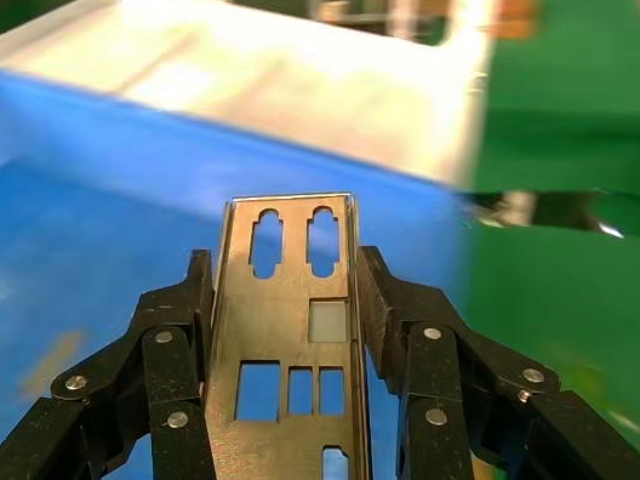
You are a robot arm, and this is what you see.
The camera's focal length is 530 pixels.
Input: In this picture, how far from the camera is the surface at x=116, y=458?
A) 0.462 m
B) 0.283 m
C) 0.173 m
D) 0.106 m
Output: D
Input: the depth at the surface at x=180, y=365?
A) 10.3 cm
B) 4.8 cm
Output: A
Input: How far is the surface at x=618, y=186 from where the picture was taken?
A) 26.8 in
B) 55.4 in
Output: B
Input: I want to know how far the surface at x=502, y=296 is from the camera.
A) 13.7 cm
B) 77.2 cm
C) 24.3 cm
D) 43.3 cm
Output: B
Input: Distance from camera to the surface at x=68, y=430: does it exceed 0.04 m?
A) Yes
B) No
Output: A
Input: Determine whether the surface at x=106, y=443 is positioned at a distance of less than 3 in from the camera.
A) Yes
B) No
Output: B
